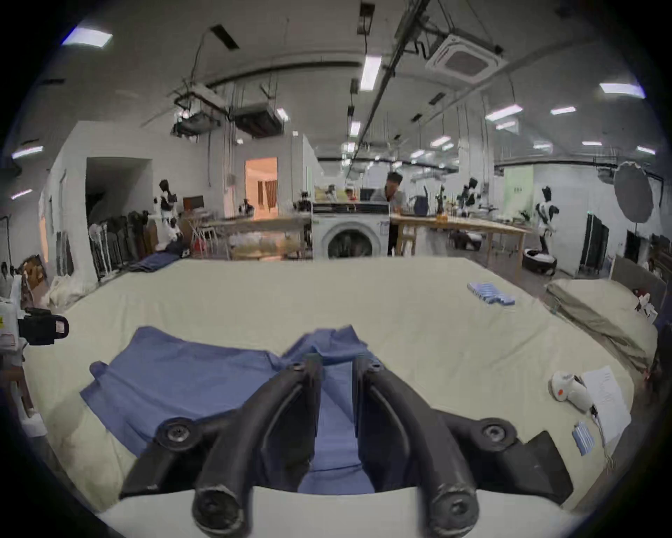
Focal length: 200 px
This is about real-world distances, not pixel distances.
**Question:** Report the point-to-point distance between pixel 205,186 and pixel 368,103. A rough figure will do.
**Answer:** 6.9 m

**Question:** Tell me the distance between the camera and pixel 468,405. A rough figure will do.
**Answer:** 0.2 m

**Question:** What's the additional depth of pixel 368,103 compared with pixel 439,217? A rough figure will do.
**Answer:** 4.8 m

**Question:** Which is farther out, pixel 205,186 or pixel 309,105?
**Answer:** pixel 309,105

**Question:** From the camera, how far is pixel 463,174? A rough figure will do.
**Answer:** 5.2 m

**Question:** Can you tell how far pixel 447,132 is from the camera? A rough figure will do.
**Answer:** 5.4 m

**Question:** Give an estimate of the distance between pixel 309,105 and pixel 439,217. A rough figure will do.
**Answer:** 8.3 m

